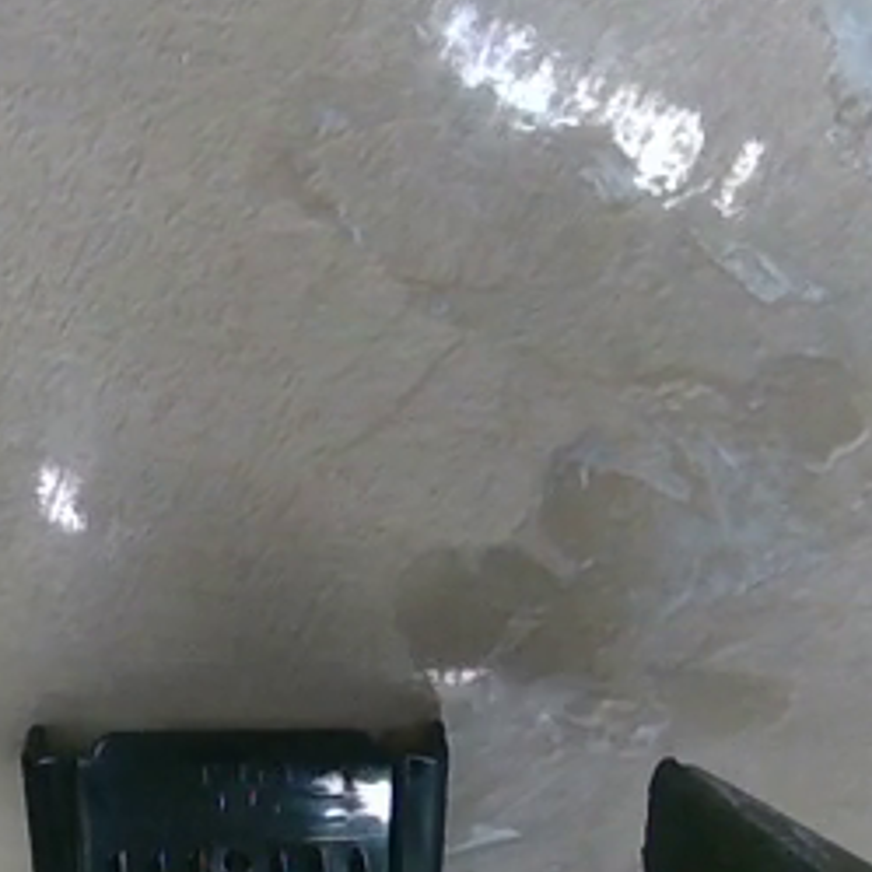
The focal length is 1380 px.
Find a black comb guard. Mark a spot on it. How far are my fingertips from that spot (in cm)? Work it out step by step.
Where the fingertips would meet: at (270, 790), depth ~ 14.9 cm
Black comb guard: at (190, 849), depth ~ 16.1 cm
Forward = object depth - fingertip depth = 16.1 - 14.9 = 1.2 cm
Right of the fingertips ~ -0.9 cm
Down from the fingertips ~ 0.8 cm
Total distance = sqrt(forward**2 + right**2 + down**2) = sqrt(1.2**2 + (-0.9)**2 + 0.8**2) = 1.7 cm
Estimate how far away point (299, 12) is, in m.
0.13
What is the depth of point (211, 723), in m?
0.17
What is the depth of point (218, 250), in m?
0.14
